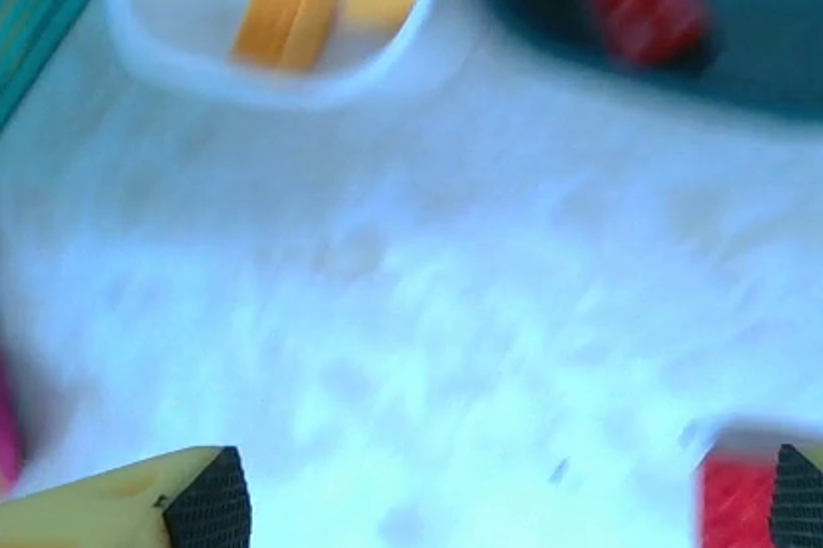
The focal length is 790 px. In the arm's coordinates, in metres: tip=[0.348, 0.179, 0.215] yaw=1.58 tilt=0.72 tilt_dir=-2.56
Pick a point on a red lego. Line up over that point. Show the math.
Red lego: pixel (737, 507)
Where the gripper would land: (754, 359)
Gap right in the image ≈ -0.005 m
Gap up in the image ≈ -0.047 m
Image right, in the arm's axes = (cos(yaw), sin(yaw)) = (cos(1.58), sin(1.58)) = (-0.009, 1.000)
Image up, in the arm's axes = (-sin(yaw), cos(yaw)) = (-1.000, -0.009)
Move = gap right * image right + gap up * image up = -0.005 * (-0.009, 1.000) + (-0.047) * (-1.000, -0.009) = (0.047, -0.005) m
Target = tip + move = (0.348, 0.179) + (0.047, -0.005) = (0.395, 0.174) m
Distance to move = sqrt(0.047^2 + (-0.005)^2) = 0.047 m
Lined up before moving (within 0.02 m)? 0.047 >= 0.02, so no
